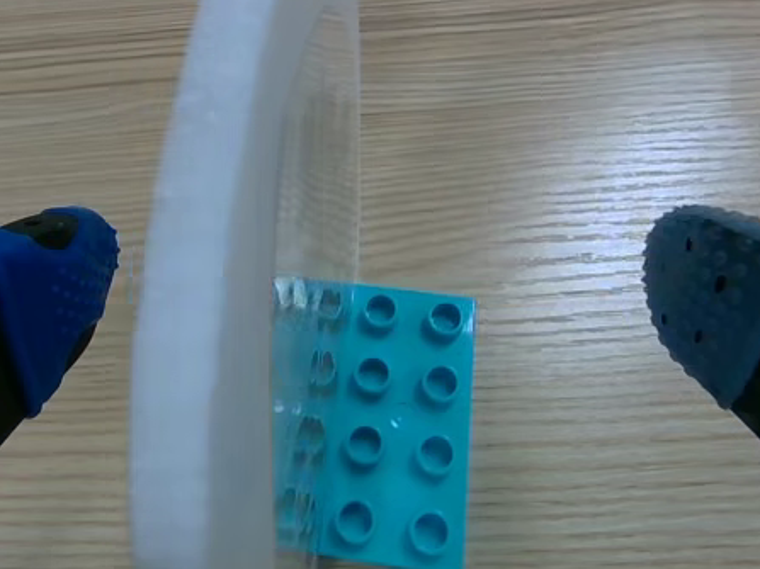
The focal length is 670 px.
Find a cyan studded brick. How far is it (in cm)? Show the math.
Pixel: (402, 427)
Edge pixels: (365, 565), (375, 286)
Size in pixels = sqrt((375 - 365)**2 + (565 - 286)**2) = 279 px
Physical size ~ 6.3 cm
Depth = focal length * physical size / size in pixels = 670 * 6.3 / 279 = 15.1 cm
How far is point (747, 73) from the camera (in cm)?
22.1
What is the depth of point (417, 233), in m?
0.205
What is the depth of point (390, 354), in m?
0.164
